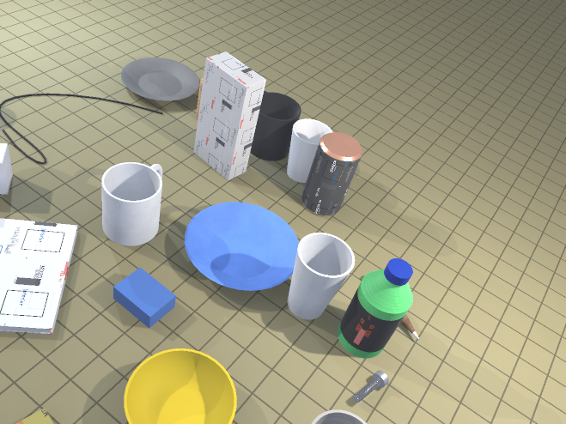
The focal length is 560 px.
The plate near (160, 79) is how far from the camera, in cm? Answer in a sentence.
It's roughly 106.0 cm from the lens.

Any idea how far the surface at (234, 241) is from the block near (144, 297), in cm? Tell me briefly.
Close to 17.3 cm.

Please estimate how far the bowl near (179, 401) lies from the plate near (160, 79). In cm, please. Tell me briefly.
65.1 cm or so.

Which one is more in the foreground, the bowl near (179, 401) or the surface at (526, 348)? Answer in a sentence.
The closer one is the bowl near (179, 401).

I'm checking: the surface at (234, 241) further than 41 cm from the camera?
yes

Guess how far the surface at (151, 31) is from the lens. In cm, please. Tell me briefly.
Approximately 118.7 cm.

